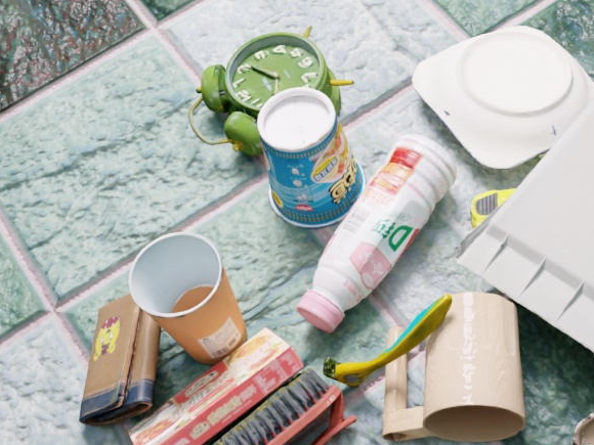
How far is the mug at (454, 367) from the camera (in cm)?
79.2
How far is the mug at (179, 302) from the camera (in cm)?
81.2
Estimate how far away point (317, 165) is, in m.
0.83
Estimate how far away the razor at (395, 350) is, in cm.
78.6
